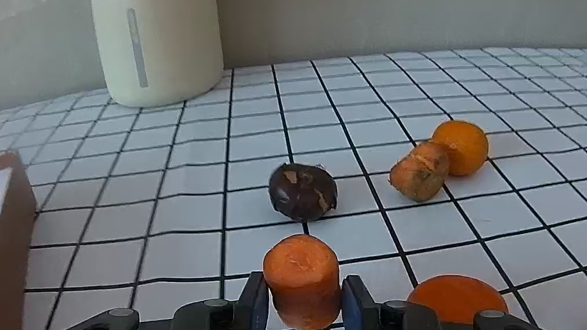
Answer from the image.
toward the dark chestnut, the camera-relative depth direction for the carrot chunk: farther
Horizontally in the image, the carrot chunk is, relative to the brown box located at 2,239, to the right.
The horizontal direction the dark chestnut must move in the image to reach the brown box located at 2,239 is left.
